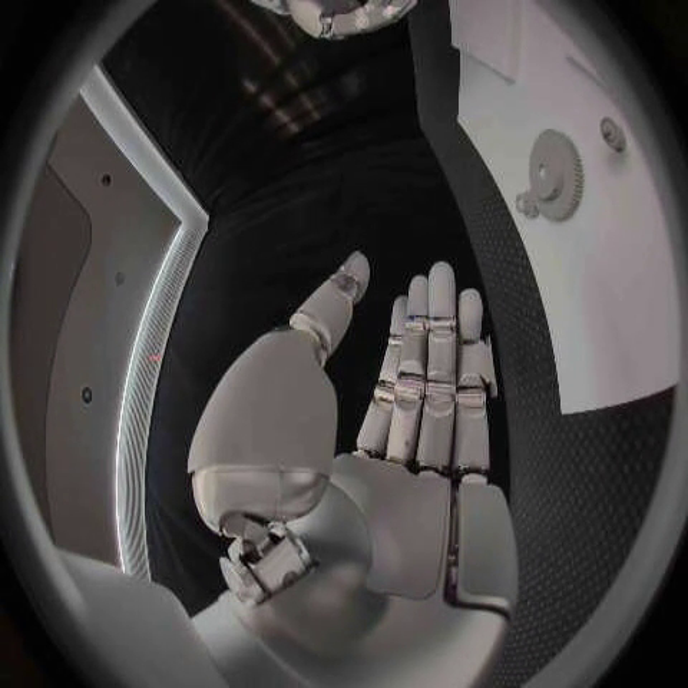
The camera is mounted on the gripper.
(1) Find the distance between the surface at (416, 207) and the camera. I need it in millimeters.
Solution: About 653 millimeters
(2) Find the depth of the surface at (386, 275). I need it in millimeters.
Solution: About 627 millimeters
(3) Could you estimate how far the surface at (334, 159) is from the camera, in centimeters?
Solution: About 88.0 centimeters
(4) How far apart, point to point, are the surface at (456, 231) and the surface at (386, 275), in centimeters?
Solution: About 28.4 centimeters
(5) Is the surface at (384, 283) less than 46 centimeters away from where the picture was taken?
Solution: Nope
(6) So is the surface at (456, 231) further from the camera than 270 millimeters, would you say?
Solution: Yep
